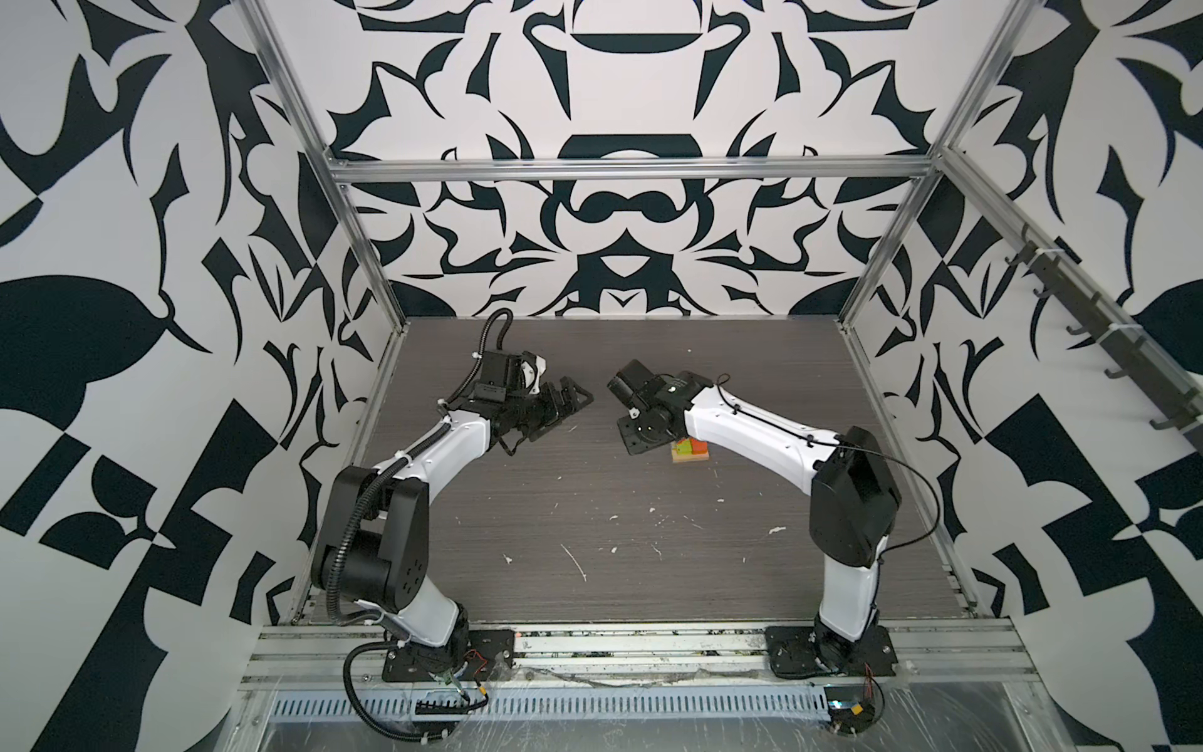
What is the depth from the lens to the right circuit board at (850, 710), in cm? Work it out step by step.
True span ≈ 6.9 cm
Edge pixels: (827, 711), (874, 708)
Apparent span = √((874 - 827)² + (711 - 708)²) = 47 px
Focal length ≈ 470 px
Depth = focal length · true span / apparent span = 470 · 6.9 / 47 = 69.0 cm
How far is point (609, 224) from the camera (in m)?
1.076
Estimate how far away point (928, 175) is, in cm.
94.8
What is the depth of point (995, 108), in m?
0.820
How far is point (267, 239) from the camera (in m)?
0.802
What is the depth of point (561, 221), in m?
1.066
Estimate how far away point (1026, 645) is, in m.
0.760
